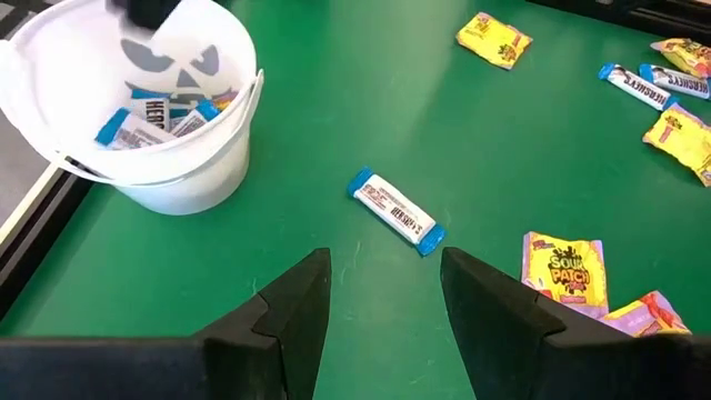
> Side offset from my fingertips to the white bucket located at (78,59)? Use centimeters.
21.1 cm to the left
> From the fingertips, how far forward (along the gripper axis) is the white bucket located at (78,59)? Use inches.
About 7.0 in
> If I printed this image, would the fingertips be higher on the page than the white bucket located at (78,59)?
No
